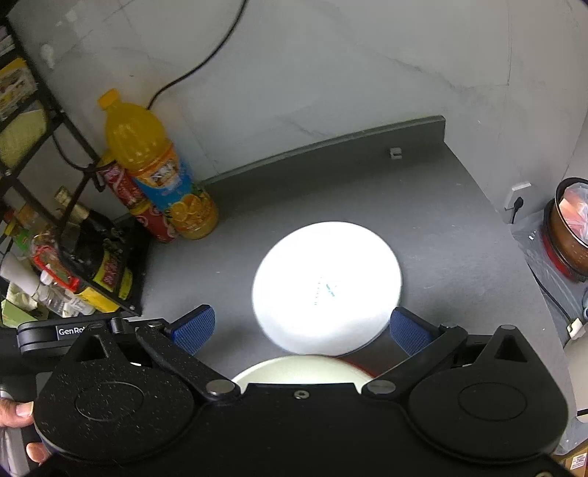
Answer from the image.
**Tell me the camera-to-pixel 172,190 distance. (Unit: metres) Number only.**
0.363

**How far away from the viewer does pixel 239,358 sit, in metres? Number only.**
0.318

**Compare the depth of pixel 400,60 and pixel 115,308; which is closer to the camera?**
pixel 400,60

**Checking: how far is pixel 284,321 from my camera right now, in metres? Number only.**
0.316

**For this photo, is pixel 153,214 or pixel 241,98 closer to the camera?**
pixel 241,98

